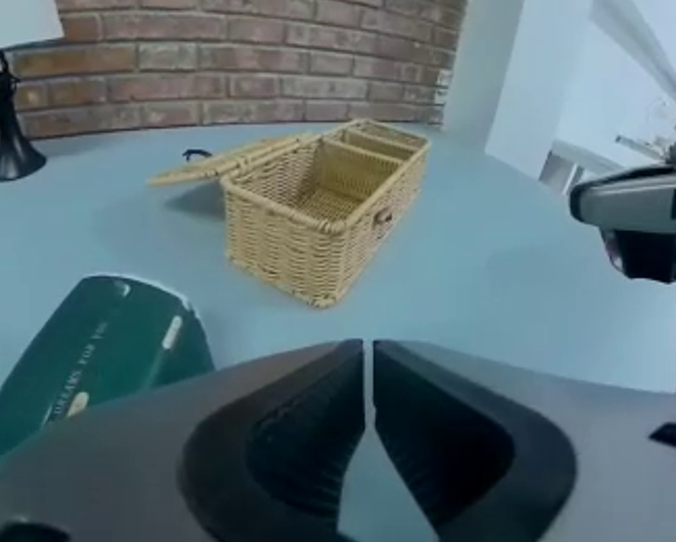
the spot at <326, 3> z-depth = 524 millimetres
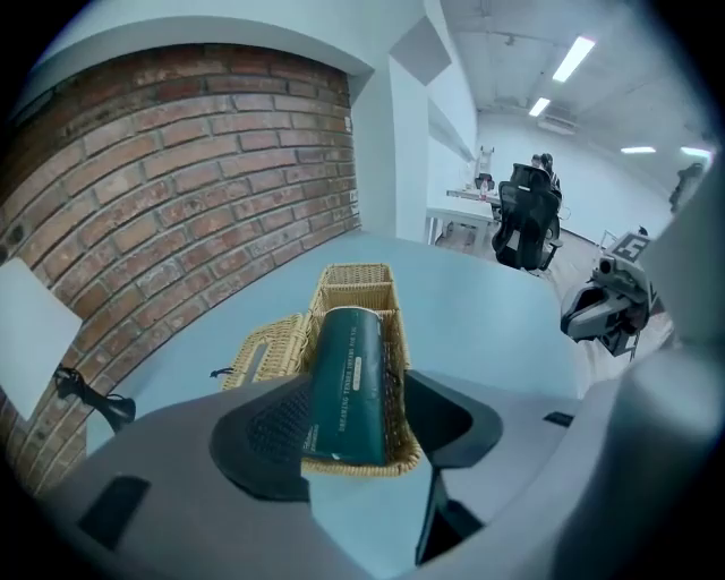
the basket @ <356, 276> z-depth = 338 millimetres
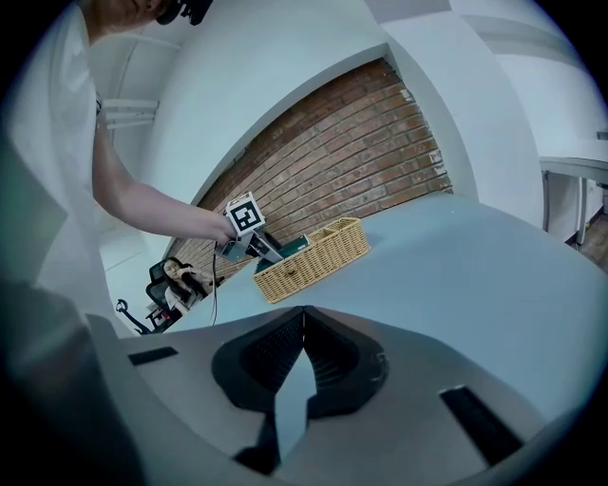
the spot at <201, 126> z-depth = 708 millimetres
